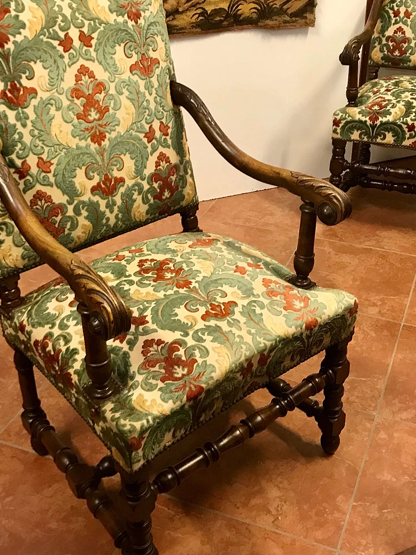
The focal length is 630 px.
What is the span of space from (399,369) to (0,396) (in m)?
1.15

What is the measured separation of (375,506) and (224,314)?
2.05ft

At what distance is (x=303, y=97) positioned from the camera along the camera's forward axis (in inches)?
109

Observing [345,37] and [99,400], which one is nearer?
[99,400]

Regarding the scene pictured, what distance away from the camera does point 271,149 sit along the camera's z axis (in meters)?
2.83

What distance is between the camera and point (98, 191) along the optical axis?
134cm

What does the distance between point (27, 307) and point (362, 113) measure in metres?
1.58

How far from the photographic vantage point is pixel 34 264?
130 centimetres

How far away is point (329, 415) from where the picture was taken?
150 centimetres

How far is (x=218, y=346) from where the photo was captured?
1153mm

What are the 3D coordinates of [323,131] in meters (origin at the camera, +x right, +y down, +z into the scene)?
(0.54, -0.68, 2.90)

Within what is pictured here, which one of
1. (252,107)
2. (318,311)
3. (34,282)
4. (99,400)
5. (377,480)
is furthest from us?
(252,107)

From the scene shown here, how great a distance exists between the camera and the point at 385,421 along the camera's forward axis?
168 cm

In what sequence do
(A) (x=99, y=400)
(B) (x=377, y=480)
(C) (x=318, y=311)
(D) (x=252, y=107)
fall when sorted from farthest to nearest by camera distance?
(D) (x=252, y=107) > (B) (x=377, y=480) > (C) (x=318, y=311) > (A) (x=99, y=400)

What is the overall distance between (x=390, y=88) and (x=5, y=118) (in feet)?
5.88

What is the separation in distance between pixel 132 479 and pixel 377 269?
4.92ft

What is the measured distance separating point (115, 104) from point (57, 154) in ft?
0.58

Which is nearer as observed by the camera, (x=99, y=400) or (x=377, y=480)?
(x=99, y=400)

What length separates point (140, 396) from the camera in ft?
3.51

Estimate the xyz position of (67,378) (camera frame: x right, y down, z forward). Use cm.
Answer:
(-25, 18, 115)

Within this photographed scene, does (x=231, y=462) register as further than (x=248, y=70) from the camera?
No

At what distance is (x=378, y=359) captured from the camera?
1.89 m

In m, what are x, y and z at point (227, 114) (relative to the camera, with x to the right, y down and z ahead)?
(0.08, -0.70, 2.65)
